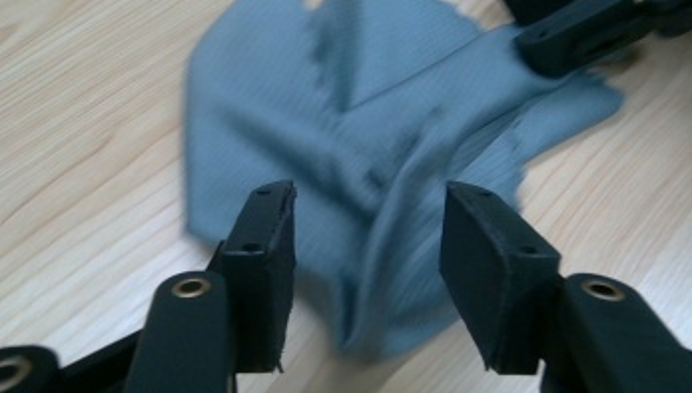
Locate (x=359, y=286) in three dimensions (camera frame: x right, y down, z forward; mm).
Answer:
(4, 25, 121)

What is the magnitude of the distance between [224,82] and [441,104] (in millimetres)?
84

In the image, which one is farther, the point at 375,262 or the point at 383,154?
the point at 383,154

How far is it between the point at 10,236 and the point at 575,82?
224mm

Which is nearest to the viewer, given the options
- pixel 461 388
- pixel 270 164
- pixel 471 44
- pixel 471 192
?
pixel 471 192

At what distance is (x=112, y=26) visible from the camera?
20.0cm

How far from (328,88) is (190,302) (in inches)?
4.70

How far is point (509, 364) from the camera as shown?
74 millimetres

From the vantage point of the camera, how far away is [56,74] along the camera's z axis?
0.186 meters

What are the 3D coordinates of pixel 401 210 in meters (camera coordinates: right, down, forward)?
(0.015, 0.004, 0.123)

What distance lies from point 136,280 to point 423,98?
12.0cm

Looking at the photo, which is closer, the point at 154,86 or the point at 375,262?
the point at 375,262

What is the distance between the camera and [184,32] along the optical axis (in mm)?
198

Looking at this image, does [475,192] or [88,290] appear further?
[88,290]

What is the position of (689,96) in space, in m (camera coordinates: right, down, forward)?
(0.136, -0.040, 0.177)

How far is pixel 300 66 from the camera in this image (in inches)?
6.61

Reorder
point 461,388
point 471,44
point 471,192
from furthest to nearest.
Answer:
point 471,44 > point 461,388 > point 471,192

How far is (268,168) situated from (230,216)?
0.023 meters

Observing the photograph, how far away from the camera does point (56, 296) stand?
14.1 centimetres

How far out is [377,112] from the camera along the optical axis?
0.517 ft

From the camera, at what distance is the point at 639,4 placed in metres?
0.159

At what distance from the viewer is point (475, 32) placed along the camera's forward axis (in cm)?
19.3

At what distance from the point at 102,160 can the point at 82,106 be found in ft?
0.104
